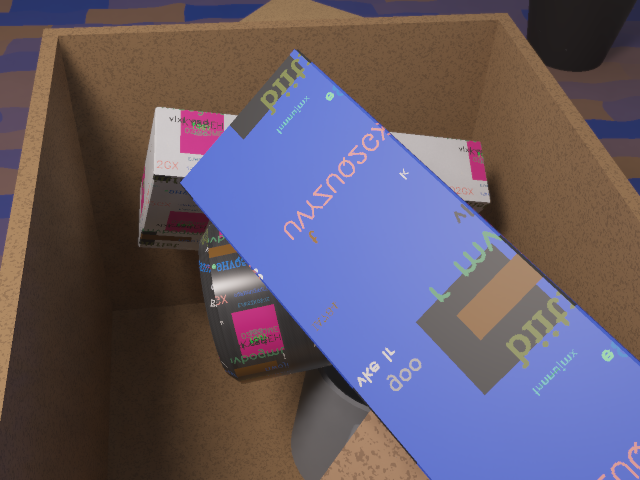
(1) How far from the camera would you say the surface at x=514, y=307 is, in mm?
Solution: 235 mm.
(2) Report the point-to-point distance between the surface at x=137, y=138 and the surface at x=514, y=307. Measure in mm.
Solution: 291 mm.
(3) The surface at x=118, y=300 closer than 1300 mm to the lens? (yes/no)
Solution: Yes.
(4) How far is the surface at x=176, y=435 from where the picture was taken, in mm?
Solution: 484 mm.
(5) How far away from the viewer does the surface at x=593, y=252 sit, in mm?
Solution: 360 mm.
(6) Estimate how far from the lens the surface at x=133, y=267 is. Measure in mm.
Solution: 530 mm.
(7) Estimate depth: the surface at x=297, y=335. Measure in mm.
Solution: 355 mm.
